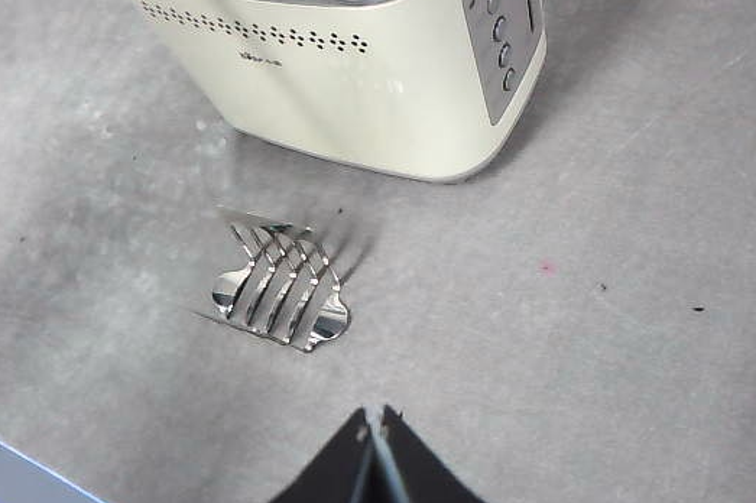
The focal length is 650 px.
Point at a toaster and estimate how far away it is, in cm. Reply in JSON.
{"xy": [389, 62], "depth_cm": 35.3}
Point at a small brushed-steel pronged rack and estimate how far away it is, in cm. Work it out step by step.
Position in the image: (278, 299)
Edges: (267, 338), (294, 225)
Size in pixels = √((294 - 267)² + (338 - 225)²) = 116 px
Physical size ≈ 8.4 cm
Depth = focal length · physical size / size in pixels = 650 · 8.4 / 116 = 47.1 cm
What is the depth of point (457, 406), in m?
0.402
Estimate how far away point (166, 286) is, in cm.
51.1
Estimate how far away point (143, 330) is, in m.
0.501
